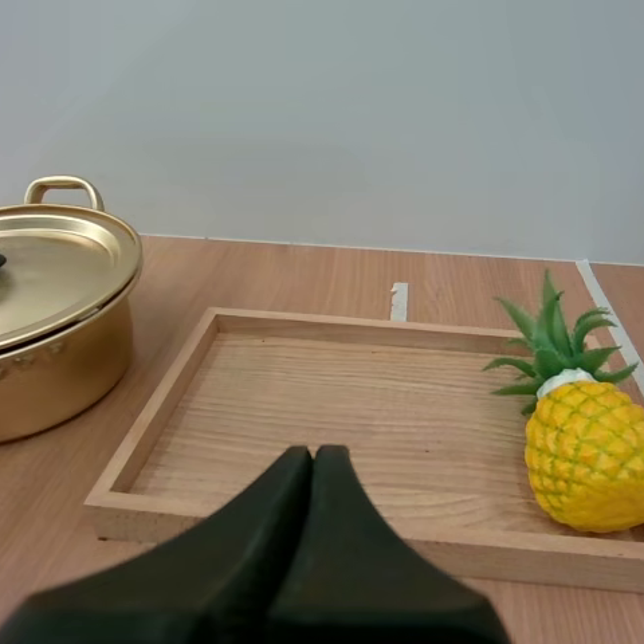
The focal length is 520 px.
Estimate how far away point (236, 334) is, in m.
0.355
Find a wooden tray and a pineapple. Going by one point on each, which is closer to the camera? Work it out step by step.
Wooden tray: pixel (259, 383), depth ≈ 31.7 cm
Pineapple: pixel (600, 462), depth ≈ 20.8 cm
Compare the depths: 20.8 < 31.7
Answer: pineapple
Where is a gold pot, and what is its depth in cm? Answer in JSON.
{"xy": [39, 281], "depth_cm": 28.3}
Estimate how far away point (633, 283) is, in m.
0.450
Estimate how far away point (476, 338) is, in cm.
34.1
